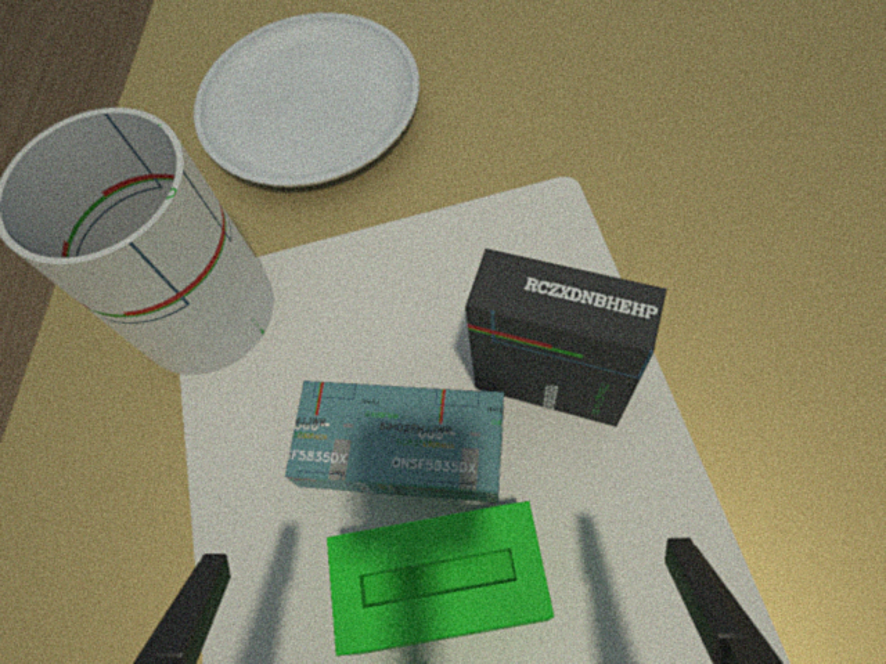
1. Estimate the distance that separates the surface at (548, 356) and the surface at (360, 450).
8.7 centimetres
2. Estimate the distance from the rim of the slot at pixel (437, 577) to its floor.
0.8 centimetres
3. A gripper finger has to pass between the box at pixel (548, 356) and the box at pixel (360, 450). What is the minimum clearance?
0.5 centimetres
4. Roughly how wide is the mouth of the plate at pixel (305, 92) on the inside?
12.3 centimetres
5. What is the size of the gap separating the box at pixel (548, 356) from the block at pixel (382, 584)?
4.9 centimetres
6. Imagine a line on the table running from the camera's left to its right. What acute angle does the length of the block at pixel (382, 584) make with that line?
9 deg
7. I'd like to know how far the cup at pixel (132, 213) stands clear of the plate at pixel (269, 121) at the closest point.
3.9 centimetres
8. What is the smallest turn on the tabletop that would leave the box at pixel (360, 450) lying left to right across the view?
6 deg
